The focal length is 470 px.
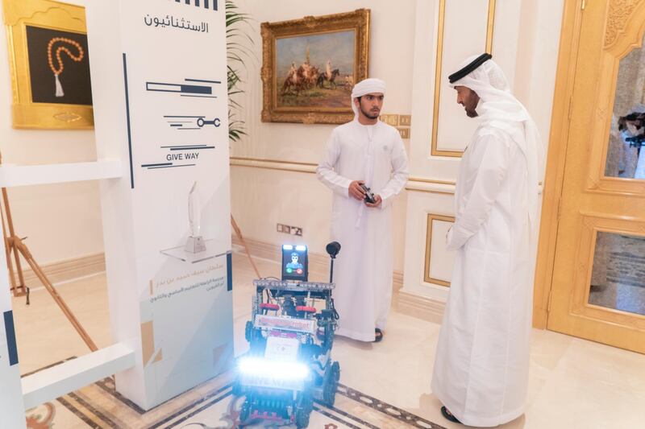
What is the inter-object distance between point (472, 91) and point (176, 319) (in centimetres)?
185

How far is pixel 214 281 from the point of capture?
257 cm

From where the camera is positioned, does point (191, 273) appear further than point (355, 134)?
No

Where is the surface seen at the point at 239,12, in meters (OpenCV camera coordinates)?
(-0.82, -2.00, 4.64)

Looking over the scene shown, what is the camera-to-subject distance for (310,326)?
2268 millimetres

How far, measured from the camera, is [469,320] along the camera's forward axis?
7.09ft

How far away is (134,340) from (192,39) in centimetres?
149

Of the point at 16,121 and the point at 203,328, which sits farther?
the point at 16,121

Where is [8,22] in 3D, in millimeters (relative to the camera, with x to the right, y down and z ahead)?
(-2386, -1464, 3566)

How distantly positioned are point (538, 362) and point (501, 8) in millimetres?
2218

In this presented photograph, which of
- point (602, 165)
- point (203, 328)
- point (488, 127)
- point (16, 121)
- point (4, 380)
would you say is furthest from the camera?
point (16, 121)

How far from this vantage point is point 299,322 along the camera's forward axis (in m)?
2.27

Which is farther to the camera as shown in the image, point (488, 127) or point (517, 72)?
point (517, 72)

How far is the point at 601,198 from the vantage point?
3041mm

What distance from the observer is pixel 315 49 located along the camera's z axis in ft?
13.6

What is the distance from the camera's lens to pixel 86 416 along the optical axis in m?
2.29

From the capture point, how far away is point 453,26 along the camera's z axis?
314cm

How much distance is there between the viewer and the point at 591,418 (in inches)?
92.9

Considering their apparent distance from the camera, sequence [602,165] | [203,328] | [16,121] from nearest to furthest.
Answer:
[203,328] → [602,165] → [16,121]

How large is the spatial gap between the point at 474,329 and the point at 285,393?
92 centimetres

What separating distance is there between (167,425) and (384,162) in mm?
1949

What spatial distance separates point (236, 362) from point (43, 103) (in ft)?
8.98

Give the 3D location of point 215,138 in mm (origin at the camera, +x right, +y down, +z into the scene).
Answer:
(-560, -402, 2463)
